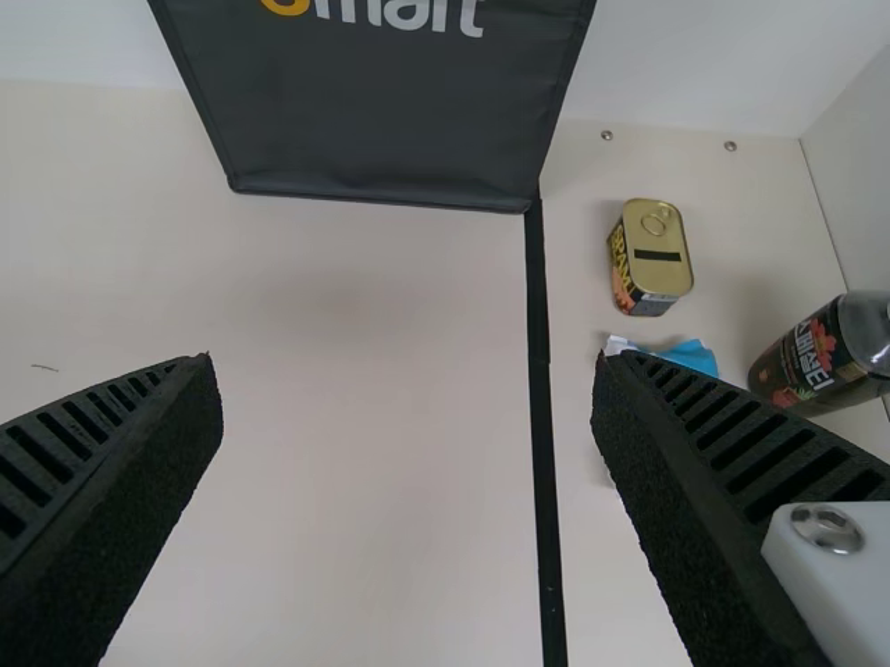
What's the real length of the can @ x=647, y=242, longest dimension, in mm? 109 millimeters
What does the can @ x=647, y=242 measure across, in mm? 64 millimeters
Depth-wise, the black strip @ x=536, y=277 or the bottle @ x=829, y=364: which comes first? the bottle
Tell me how far it is between the bottle @ x=829, y=364 and the black strip @ x=536, y=277. [mm] 239 millimeters
